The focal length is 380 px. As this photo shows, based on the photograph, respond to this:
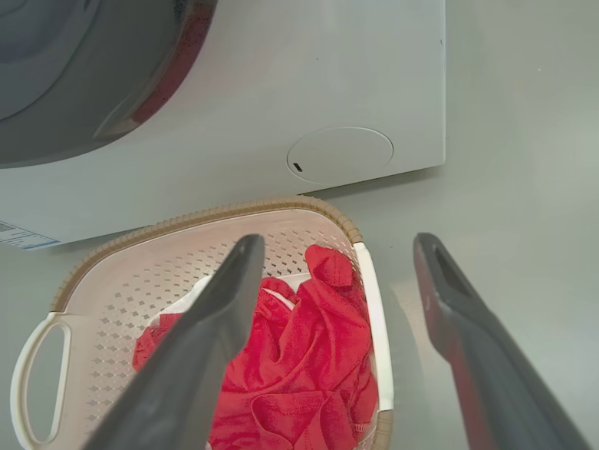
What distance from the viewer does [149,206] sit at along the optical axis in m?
0.471

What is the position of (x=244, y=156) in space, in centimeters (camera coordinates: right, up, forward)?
(-5.3, 6.7, 38.8)

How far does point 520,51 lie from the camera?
0.461m

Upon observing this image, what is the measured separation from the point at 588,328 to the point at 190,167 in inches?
16.30

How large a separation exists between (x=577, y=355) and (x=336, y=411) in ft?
0.739

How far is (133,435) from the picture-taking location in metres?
0.058

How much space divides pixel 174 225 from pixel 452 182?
0.988ft

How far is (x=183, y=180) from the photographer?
0.424 metres

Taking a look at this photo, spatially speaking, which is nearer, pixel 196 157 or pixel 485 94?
pixel 196 157

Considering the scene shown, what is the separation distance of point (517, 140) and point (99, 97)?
1.346 ft

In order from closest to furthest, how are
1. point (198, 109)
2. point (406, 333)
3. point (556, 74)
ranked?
point (198, 109) < point (406, 333) < point (556, 74)

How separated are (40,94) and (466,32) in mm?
498

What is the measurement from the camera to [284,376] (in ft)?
1.102

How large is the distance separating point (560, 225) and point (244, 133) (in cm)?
32.8

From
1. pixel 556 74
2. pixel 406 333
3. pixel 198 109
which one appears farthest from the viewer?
pixel 556 74

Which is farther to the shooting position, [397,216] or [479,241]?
[397,216]

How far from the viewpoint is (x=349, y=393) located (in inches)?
13.49

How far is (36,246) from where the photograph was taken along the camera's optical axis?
573 millimetres

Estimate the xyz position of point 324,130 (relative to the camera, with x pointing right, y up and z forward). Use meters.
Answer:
(0.023, 0.087, 0.355)

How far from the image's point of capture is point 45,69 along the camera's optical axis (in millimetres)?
259

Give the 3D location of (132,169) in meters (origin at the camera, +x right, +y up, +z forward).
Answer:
(-0.164, 0.055, 0.404)

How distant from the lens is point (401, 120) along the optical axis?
1.135 ft
